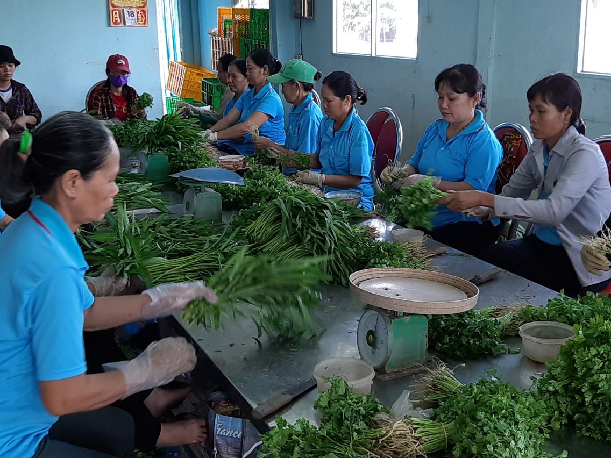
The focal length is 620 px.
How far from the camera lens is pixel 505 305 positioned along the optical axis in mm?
2176

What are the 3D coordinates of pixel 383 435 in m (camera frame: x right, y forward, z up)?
(0.18, 1.41, -0.47)

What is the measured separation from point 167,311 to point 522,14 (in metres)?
5.02

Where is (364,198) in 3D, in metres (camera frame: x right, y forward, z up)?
(0.39, 4.07, 0.20)

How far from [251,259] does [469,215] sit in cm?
169

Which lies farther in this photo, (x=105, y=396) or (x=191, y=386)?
(x=191, y=386)

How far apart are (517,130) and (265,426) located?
309cm

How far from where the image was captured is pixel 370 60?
831cm

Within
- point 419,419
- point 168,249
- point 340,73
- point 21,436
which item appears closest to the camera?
point 419,419

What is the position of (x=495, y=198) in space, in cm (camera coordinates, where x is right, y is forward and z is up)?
(93, 301, 15)

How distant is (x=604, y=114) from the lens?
5.15 m

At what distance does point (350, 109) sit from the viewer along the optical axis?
4.38 meters

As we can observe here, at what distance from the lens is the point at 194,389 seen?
119 inches

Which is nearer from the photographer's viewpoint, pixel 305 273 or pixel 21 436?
pixel 21 436

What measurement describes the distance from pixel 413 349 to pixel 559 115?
179 centimetres

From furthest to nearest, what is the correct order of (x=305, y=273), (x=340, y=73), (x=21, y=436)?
(x=340, y=73) > (x=305, y=273) > (x=21, y=436)

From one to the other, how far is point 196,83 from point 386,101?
6160 millimetres

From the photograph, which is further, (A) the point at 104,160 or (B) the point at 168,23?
(B) the point at 168,23

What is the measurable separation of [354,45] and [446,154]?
542cm

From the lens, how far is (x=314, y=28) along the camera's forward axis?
9.55 m

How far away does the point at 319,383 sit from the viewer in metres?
1.69

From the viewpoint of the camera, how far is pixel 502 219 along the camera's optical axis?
378 centimetres

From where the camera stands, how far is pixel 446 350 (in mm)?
1896
